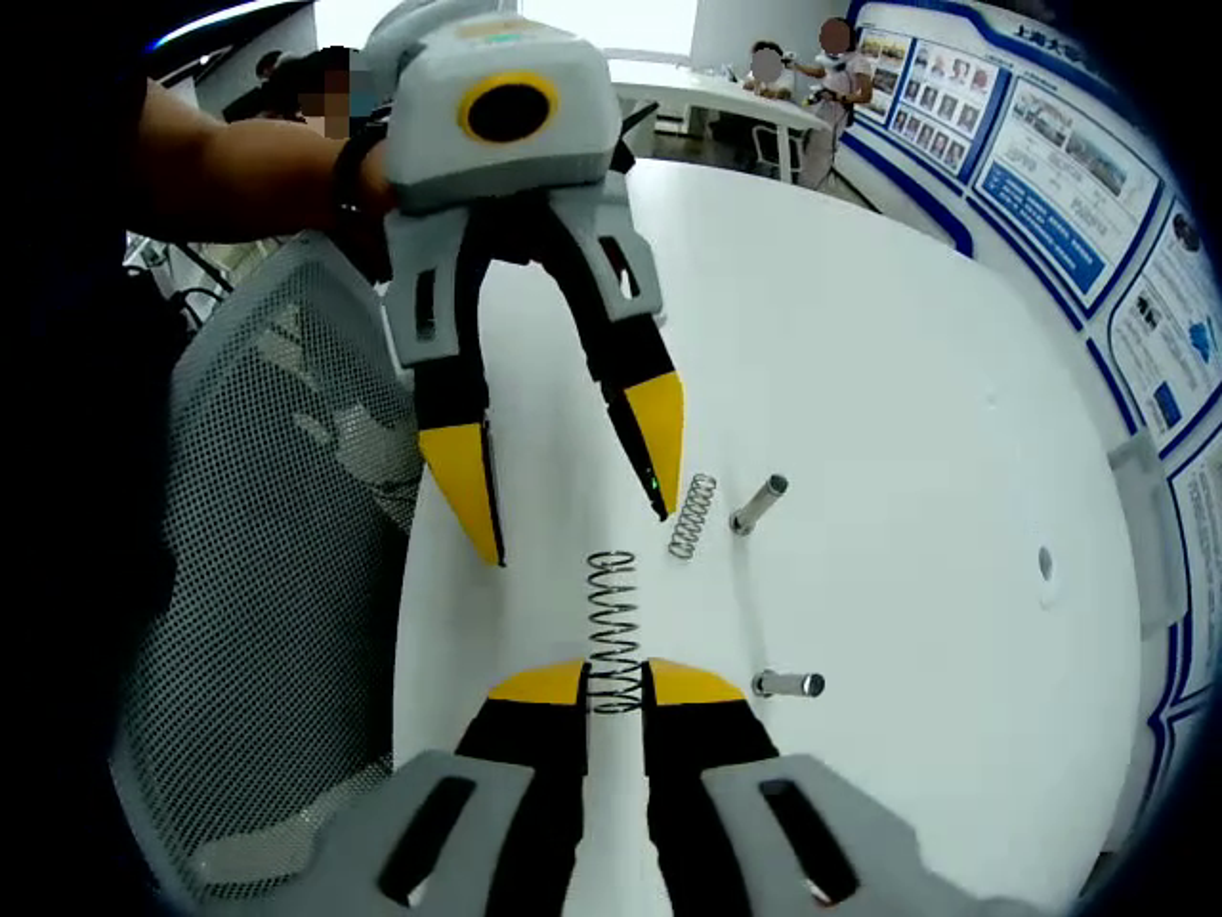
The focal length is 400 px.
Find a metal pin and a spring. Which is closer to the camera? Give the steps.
Metal pin: pixel (774, 488), depth ≈ 19.0 cm
Spring: pixel (697, 501), depth ≈ 24.5 cm
Depths: 19.0 < 24.5
Closer to the camera: metal pin
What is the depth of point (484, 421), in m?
0.123
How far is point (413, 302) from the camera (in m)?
0.111
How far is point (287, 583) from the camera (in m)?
0.162
